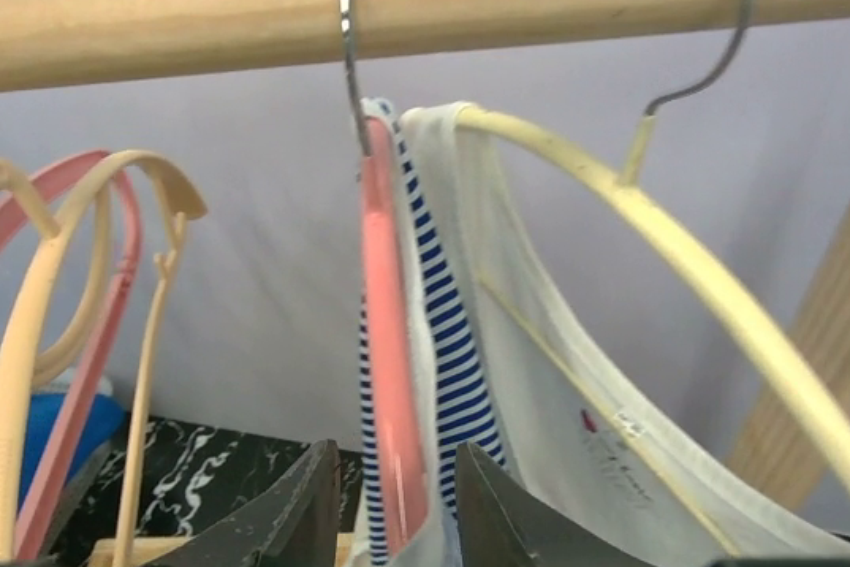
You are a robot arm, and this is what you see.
Looking at the fingertips, which is closer: the white garment @ column 567, row 415 or the rail @ column 361, row 29?
The answer is the rail.
